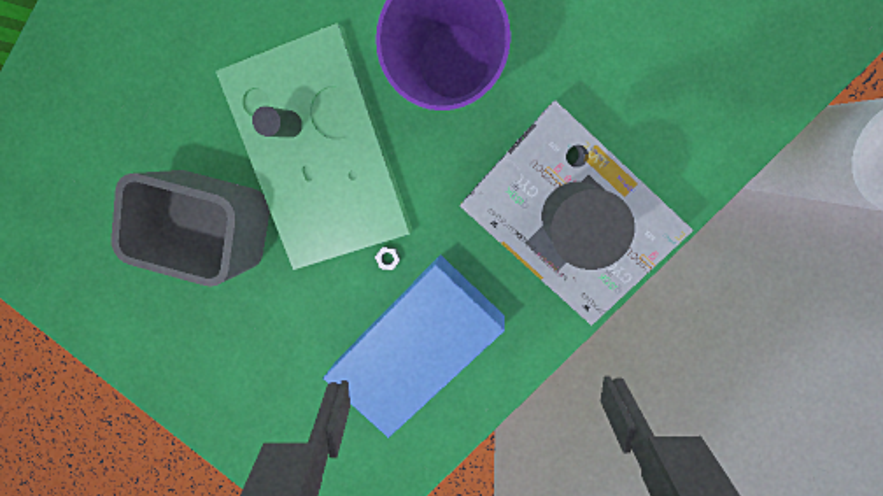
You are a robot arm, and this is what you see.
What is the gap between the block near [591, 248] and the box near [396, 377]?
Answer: 51 mm
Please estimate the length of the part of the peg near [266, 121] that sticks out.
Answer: 42 mm
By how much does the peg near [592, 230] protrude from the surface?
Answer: 68 mm
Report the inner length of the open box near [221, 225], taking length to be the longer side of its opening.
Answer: 90 mm
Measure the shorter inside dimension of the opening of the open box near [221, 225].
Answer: 65 mm
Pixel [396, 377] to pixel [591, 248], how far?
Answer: 213 mm
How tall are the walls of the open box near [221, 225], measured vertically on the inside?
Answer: 53 mm
